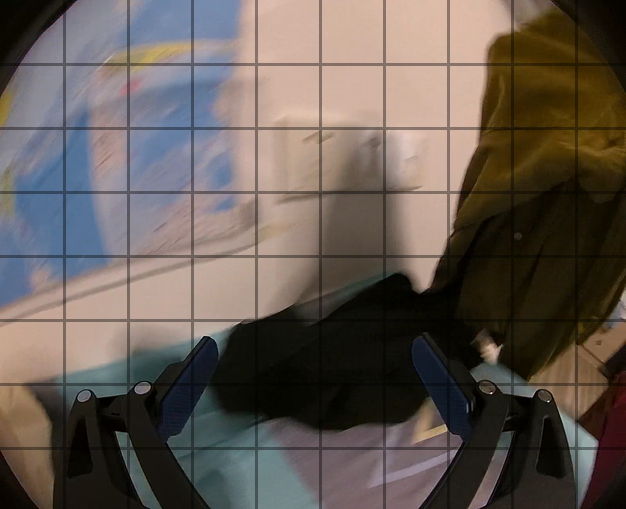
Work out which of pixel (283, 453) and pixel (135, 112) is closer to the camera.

pixel (135, 112)

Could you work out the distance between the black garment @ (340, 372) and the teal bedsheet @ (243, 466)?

around 5.9 in

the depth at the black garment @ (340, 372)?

around 9.5 in

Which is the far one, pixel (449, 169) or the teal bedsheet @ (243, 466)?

pixel (449, 169)

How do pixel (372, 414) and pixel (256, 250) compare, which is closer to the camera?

pixel (372, 414)

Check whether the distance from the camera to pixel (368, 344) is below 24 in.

yes

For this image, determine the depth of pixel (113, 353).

around 8.5 in

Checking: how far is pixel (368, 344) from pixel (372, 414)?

around 3.4 in

